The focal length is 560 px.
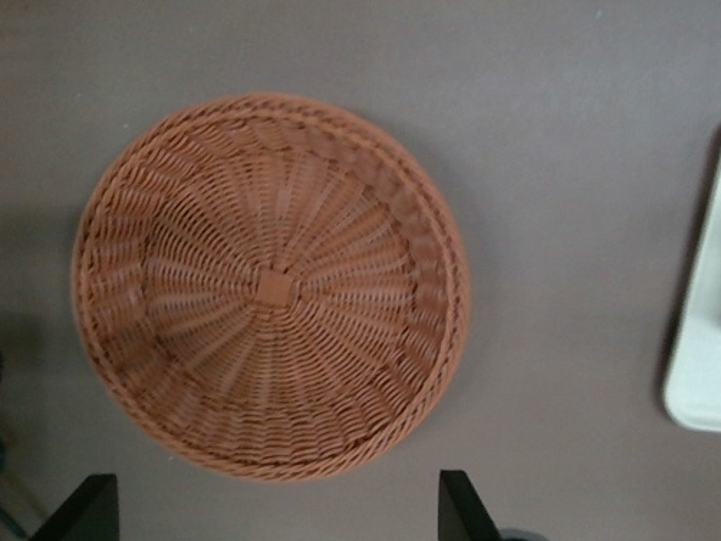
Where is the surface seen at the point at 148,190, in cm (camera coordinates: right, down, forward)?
(-15.9, -6.1, 41.6)

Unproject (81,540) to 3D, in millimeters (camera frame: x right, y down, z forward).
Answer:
(-61, 59, 121)

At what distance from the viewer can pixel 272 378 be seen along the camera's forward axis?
1.534 feet

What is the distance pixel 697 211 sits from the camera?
438 mm

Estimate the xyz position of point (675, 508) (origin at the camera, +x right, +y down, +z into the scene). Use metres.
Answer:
(0.278, 0.210, 0.493)

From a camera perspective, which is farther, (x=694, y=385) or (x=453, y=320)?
(x=694, y=385)

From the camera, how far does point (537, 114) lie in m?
0.427

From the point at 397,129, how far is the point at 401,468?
291 mm

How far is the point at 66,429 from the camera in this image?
49.7cm

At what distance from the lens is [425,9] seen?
413 millimetres

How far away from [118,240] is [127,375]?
10.5 cm

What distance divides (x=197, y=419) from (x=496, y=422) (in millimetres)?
251

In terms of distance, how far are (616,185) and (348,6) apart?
250mm

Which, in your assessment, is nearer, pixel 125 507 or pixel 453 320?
pixel 453 320

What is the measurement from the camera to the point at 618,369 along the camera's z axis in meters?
0.468

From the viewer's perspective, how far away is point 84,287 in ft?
1.350

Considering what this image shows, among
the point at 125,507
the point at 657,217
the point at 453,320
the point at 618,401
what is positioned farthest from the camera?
the point at 125,507

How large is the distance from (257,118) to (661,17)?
308mm

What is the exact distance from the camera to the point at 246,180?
43.0 centimetres

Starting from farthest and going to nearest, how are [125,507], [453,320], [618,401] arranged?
[125,507] → [618,401] → [453,320]

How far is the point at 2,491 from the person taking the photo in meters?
0.513

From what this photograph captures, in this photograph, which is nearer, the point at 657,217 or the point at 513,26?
the point at 513,26

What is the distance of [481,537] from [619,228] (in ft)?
1.269
